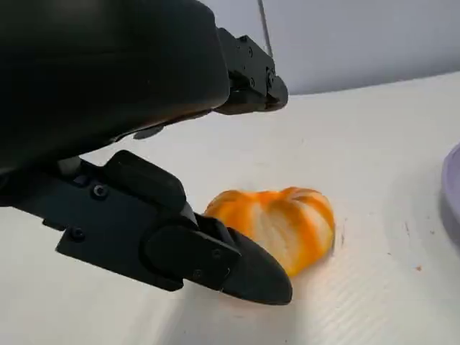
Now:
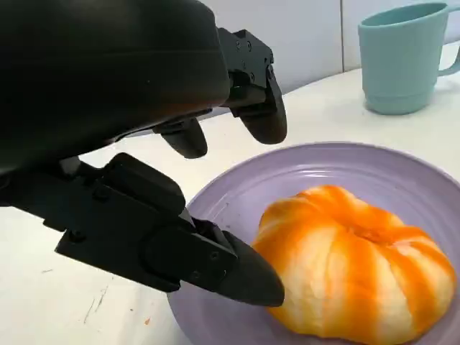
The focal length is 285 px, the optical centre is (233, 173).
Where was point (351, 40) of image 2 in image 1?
out of view
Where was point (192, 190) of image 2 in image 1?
[410, 158]
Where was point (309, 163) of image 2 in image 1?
out of view
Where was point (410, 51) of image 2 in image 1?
out of view
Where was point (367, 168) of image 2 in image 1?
out of view
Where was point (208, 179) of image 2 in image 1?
[427, 149]
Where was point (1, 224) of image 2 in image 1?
[191, 166]
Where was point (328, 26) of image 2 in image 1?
out of view
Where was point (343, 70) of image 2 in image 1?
out of view
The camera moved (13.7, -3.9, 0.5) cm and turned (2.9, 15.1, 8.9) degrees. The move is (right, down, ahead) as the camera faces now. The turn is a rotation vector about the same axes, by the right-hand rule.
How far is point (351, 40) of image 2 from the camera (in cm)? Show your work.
Match in image 1: out of view, so can't triangulate
Depth ≈ 43.3 cm
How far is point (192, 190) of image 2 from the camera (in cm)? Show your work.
Match in image 1: (410, 158)
Lens distortion: small
Corrected for the turn = (410, 158) rotated by (-2.9, -15.1, -8.9) degrees = (316, 155)
Shift in x = 316 − 192 = 124 px
Pixels from centre = 316 − 233 = 83 px
Depth = (focal length × move right − pixels from centre × move ahead) / shift = (285 × 13.7 − 83 × 0.5) / 124 = (3904.5 − 41.5) / 124 = 3863 / 124 = 31.2 cm
